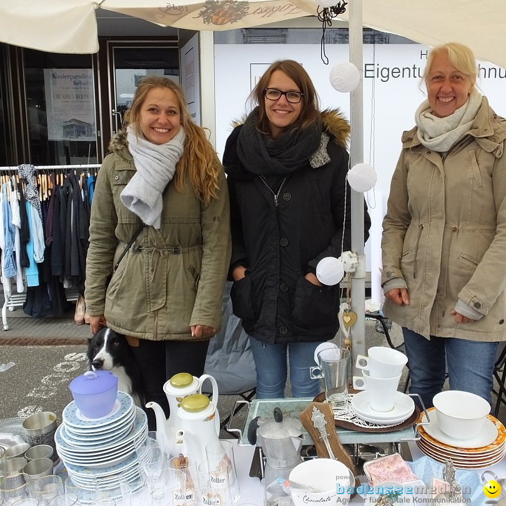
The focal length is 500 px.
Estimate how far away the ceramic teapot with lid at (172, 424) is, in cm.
138.6
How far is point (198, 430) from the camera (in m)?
1.293
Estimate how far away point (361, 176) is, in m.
1.439
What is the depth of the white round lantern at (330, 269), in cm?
152.2
